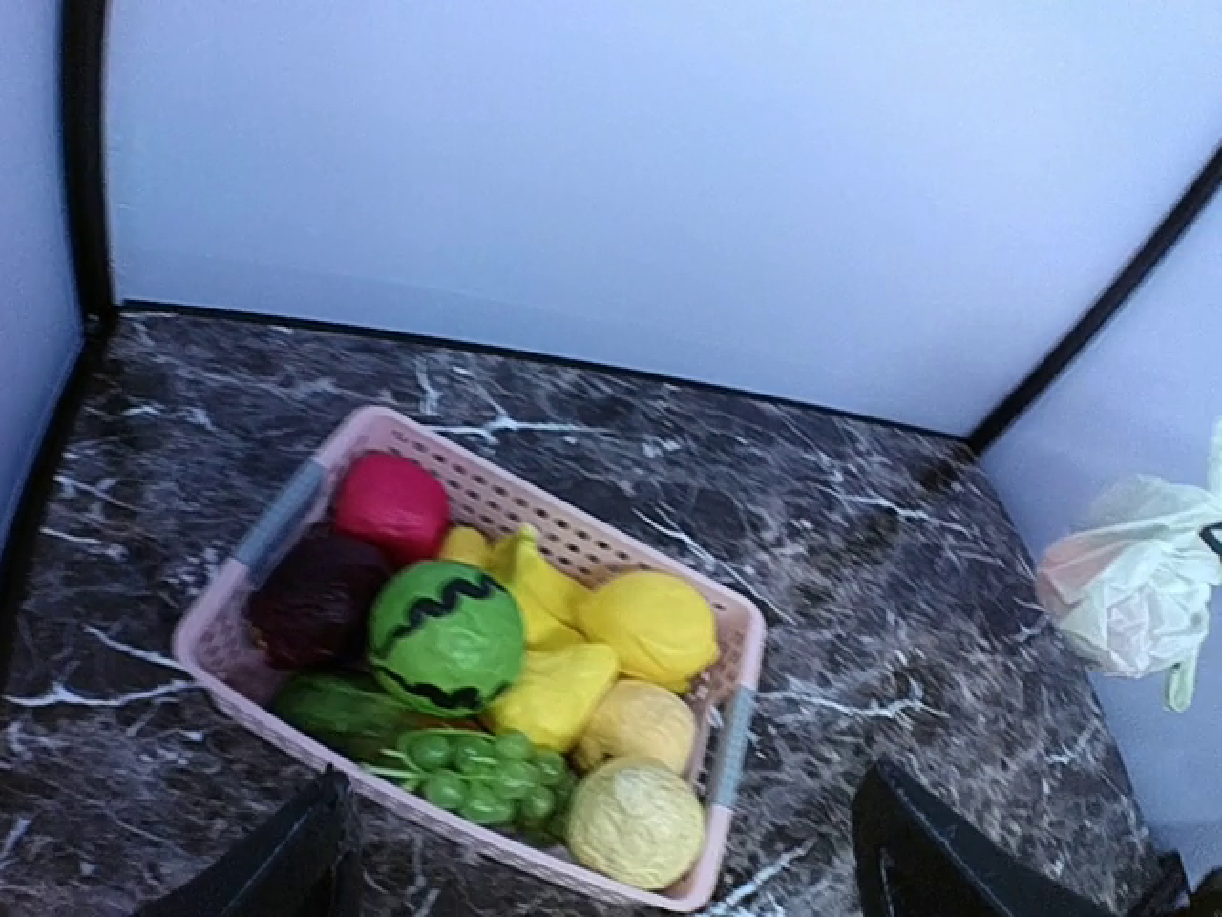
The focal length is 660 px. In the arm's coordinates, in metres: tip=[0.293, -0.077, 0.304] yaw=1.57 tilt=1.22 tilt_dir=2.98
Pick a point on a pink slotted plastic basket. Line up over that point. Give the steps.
Pink slotted plastic basket: at (493, 501)
Where the gripper would land: (390, 906)
Gap right in the picture ≈ 0.022 m
Gap up in the picture ≈ 0.249 m
Picture right, in the arm's axes = (cos(yaw), sin(yaw)) = (cos(1.57), sin(1.57)) = (0.001, 1.000)
Picture up, in the arm's axes = (-sin(yaw), cos(yaw)) = (-1.000, 0.001)
Move = gap right × picture right + gap up × picture up = 0.022 × (0.001, 1.000) + 0.249 × (-1.000, 0.001) = (-0.249, 0.022) m
New position = tip + move = (0.293, -0.077) + (-0.249, 0.022) = (0.044, -0.055) m
Length of the move = √((-0.249)² + 0.022²) = 0.250 m
Lined up before moving (within 0.02 m)? 0.250 ≥ 0.02, so no
